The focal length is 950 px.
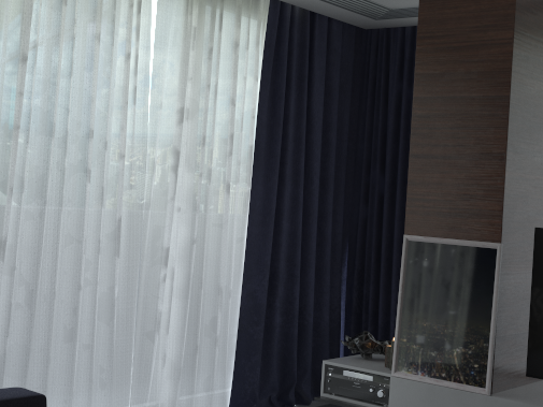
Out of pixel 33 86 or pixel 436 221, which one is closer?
pixel 33 86

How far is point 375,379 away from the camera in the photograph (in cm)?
493

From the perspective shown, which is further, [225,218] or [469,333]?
[225,218]

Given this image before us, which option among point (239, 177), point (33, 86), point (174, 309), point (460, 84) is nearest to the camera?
point (33, 86)

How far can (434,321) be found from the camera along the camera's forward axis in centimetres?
471

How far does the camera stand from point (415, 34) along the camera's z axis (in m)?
6.47

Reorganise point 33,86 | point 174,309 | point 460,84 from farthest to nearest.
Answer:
point 174,309
point 460,84
point 33,86

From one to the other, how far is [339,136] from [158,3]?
1.94 metres

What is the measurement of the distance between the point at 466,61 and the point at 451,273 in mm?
1024

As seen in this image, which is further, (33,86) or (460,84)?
(460,84)

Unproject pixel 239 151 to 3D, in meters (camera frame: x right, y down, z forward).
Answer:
(-0.19, -0.31, 5.64)

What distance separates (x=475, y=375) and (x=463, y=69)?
1.45 m

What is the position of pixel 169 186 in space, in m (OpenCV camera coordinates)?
(-0.55, -0.09, 5.12)

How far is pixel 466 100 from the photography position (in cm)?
468

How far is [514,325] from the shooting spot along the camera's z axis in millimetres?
4739

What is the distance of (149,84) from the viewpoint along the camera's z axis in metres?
5.31

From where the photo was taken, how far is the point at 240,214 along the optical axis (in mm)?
5731

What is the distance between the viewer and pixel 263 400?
6031mm

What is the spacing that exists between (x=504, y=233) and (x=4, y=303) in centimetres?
235

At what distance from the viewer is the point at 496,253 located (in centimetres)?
456

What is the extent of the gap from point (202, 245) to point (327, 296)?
1309mm

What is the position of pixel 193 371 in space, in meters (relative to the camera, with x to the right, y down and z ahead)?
(-0.45, 0.95, 5.40)

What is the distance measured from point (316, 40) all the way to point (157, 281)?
2036 mm
